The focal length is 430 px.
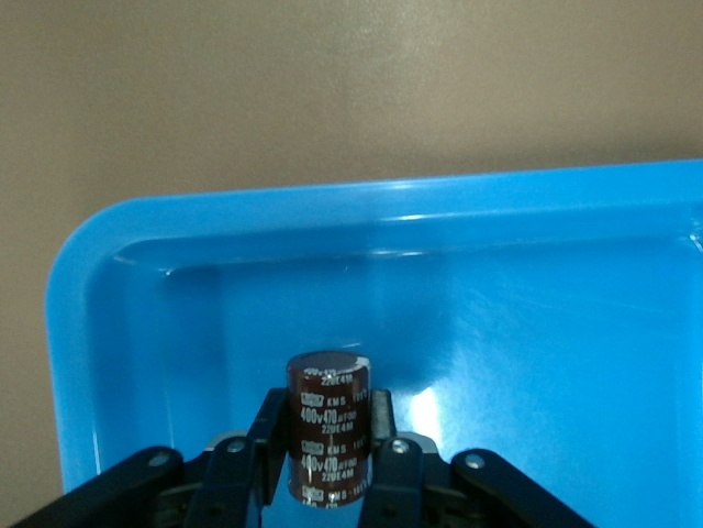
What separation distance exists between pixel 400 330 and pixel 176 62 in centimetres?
13.4

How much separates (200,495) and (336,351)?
0.256 ft

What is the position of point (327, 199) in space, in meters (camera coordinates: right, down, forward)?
(-0.008, -0.021, 0.132)

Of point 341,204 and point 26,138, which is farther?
point 26,138

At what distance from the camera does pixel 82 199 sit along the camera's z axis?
16.4 centimetres

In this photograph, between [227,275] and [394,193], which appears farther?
[227,275]

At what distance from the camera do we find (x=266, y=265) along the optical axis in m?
0.16

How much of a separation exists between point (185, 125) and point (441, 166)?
10.0 centimetres

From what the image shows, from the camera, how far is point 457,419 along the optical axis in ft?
0.55

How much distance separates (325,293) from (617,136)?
0.422 ft

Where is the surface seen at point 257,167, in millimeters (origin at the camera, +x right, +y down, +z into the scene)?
(-38, -39, 164)

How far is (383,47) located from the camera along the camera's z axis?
162 millimetres

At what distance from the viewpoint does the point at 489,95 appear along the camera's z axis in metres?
0.16

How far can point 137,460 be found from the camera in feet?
0.36

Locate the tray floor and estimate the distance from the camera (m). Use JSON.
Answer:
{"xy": [494, 330], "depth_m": 0.166}

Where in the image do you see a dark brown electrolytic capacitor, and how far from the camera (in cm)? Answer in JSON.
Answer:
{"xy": [327, 424], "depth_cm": 13.4}

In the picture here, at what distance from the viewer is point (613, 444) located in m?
0.17

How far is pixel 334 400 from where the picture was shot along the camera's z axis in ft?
0.44
